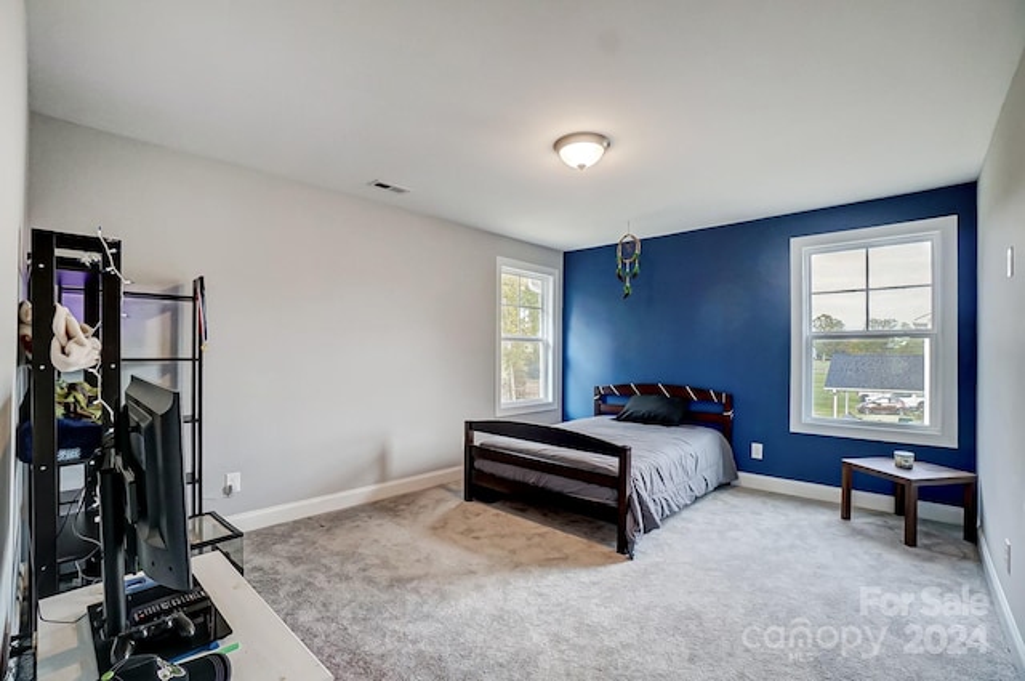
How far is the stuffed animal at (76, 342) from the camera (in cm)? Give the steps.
Opposite edges: (61, 304), (61, 372)
Physical size ≈ 21.0 cm
Apparent size = 372 - 304 = 68 px
Focal length ≈ 510 px
Distance from the camera = focal length * physical size / apparent size = 510 * 21.0 / 68 = 157.5 cm
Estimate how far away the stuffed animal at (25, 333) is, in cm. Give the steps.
Opposite edges: (24, 300), (25, 360)
Physical size ≈ 20.8 cm
Apparent size = sqrt((25 - 24)^2 + (360 - 300)^2) = 60 px
Distance from the camera = focal length * physical size / apparent size = 510 * 20.8 / 60 = 176.8 cm
